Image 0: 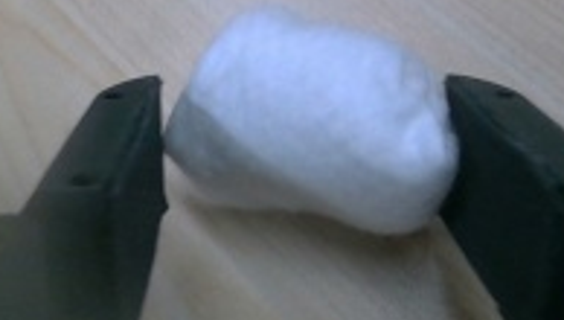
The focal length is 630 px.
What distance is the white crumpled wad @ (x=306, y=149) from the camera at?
8.7 centimeters

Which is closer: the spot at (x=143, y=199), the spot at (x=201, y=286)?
The spot at (x=143, y=199)

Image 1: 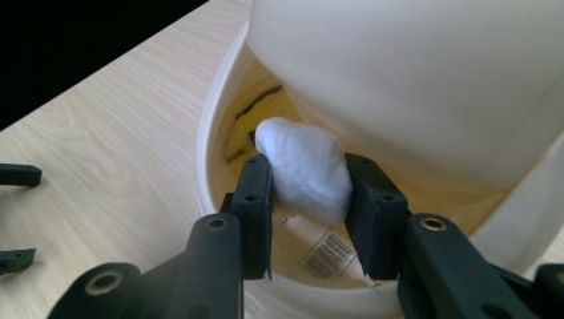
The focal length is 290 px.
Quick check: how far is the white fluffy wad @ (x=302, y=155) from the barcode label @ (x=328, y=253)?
15.4 centimeters

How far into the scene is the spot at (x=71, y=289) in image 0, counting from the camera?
7.3 centimeters

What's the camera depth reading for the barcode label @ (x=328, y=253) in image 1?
22.8 centimeters

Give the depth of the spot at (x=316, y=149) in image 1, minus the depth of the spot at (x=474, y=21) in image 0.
-3.3 centimeters

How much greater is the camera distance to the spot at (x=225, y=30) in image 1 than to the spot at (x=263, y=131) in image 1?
34.2 centimeters

